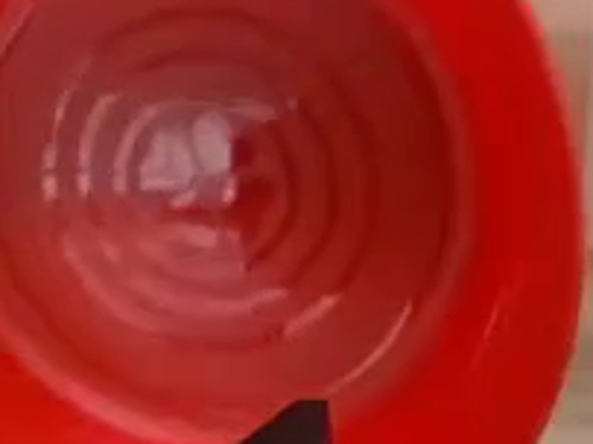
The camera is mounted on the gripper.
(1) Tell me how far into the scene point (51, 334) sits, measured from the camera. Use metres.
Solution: Depth: 0.17 metres.
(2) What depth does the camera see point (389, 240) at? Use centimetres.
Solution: Close to 16 centimetres.
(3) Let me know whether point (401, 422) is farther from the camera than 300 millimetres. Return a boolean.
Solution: False
